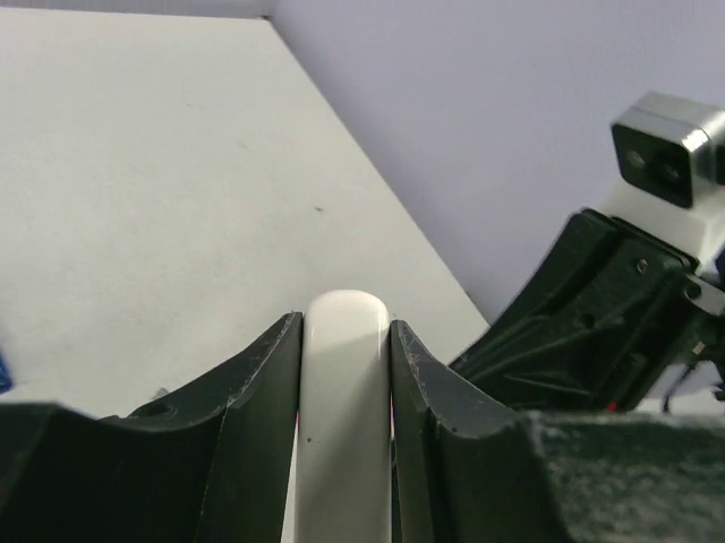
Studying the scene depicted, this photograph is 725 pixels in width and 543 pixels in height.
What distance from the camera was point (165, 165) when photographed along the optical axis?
1.810 feet

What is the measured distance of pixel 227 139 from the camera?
24.78 inches

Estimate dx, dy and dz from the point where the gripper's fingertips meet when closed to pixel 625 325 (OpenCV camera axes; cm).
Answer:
(12.9, 0.6, 5.6)

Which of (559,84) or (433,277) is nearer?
(559,84)

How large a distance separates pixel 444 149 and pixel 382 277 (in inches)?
9.93

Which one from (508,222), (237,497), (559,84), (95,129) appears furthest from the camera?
(508,222)

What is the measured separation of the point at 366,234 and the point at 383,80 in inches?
11.11

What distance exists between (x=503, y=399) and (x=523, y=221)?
0.562 metres

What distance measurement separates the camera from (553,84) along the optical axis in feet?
2.042

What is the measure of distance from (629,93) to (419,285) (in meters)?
0.391

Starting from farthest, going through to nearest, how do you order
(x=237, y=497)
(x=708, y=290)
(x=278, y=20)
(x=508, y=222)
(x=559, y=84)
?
(x=278, y=20)
(x=508, y=222)
(x=559, y=84)
(x=708, y=290)
(x=237, y=497)

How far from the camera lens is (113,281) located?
45.4 cm

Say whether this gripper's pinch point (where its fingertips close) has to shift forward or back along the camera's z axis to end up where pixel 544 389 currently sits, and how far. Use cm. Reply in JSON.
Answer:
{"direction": "forward", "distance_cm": 7.0}

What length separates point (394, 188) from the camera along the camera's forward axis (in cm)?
84.0

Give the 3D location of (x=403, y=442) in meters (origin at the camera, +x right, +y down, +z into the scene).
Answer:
(0.009, 0.035, 0.093)

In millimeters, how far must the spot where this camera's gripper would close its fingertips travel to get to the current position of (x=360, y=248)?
541

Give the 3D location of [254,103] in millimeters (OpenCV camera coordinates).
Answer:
(-166, -272, 697)

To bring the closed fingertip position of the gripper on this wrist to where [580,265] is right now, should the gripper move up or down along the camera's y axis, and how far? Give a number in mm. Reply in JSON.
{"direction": "up", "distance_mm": 23}

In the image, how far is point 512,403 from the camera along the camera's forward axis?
221mm

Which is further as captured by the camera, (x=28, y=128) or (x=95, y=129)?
(x=95, y=129)

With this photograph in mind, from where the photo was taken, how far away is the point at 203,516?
0.214 feet

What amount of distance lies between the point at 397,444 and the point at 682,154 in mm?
171

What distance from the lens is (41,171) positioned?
461mm

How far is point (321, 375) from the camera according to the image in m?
0.133

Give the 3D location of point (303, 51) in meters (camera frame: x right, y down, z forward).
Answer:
(-0.108, -0.427, 0.838)

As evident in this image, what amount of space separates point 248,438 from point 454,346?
2.148ft

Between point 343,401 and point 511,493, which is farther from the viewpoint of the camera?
point 343,401
